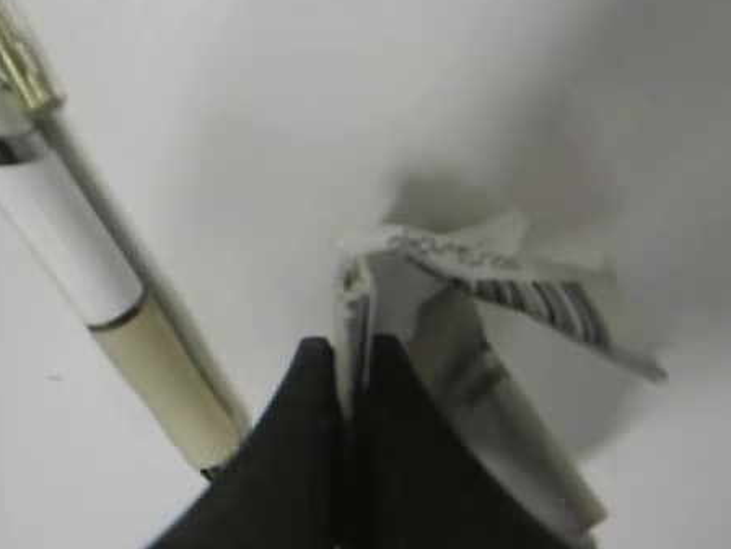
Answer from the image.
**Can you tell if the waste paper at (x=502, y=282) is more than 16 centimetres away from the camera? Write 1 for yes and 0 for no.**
0

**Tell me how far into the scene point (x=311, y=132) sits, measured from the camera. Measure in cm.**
11.5 centimetres.

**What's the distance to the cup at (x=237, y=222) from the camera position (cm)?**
No cup in view.

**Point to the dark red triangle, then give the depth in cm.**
Not found.

